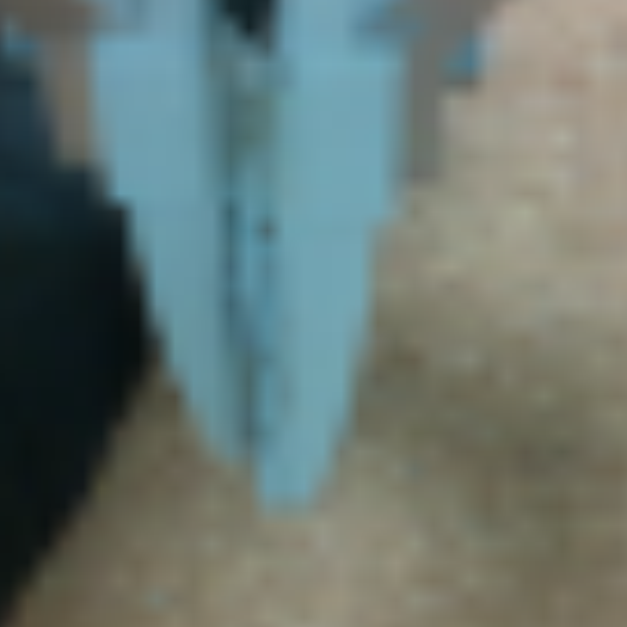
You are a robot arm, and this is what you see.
1. Tell me the distance between the camera and pixel (230,544). Tell me briefly.
The depth of pixel (230,544) is 34.6 cm.
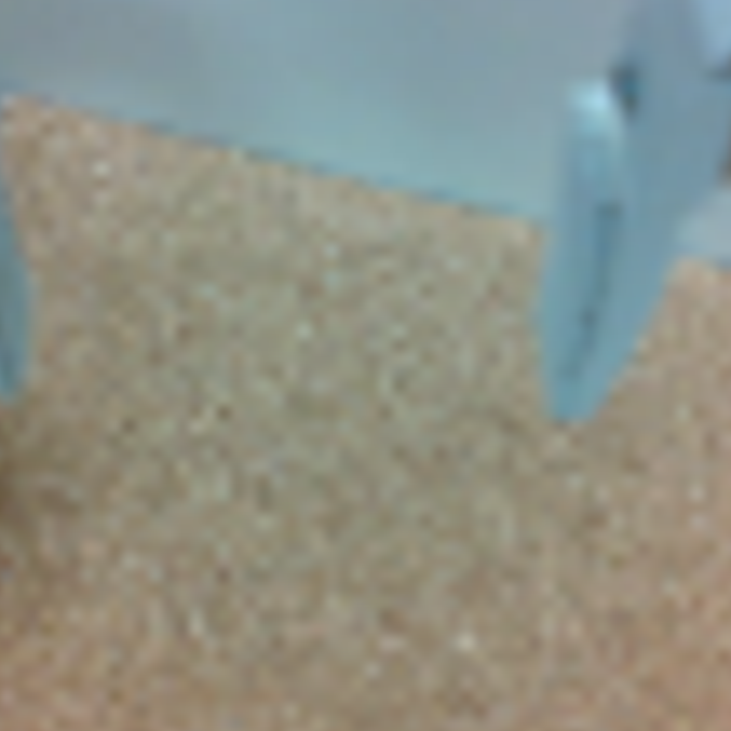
2. Tell me the distance between the camera and pixel (74,656). Tell me briefly.
The depth of pixel (74,656) is 32.6 cm.
